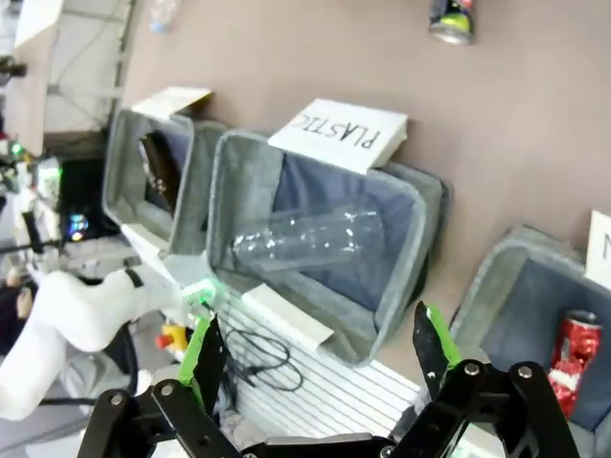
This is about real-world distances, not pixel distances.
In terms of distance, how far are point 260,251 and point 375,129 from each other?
0.228 metres

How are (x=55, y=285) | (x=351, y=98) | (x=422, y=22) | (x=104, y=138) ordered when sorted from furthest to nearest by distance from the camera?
(x=104, y=138) > (x=55, y=285) > (x=351, y=98) > (x=422, y=22)

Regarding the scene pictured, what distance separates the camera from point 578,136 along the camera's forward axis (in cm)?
29.4

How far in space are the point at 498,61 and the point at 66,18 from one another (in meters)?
2.505

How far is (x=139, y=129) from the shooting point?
0.674 metres

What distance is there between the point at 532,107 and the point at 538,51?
0.067m

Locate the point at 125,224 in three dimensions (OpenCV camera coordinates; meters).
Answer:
(-0.336, -0.009, 0.613)

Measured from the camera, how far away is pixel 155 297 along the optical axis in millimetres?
756

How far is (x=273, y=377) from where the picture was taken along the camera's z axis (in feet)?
2.608

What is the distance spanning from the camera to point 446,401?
0.273ft

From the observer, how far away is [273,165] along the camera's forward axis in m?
0.508

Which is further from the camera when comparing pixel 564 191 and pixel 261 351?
pixel 261 351

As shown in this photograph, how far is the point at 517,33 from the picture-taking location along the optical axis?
1.019 feet

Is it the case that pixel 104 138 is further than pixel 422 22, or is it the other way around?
pixel 104 138

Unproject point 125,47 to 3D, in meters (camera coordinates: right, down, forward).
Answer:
(-1.263, -1.289, 2.079)

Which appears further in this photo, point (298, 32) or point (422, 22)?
point (298, 32)

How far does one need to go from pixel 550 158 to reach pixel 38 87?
1.839 metres

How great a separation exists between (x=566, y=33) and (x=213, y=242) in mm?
535

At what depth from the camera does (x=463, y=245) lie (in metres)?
0.390

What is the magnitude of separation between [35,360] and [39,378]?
0.124 ft

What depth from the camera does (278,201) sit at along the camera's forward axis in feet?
1.707

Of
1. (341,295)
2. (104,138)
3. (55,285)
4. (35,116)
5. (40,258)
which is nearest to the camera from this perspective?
(341,295)

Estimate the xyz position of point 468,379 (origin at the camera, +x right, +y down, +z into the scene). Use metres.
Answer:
(0.047, 0.043, 0.090)
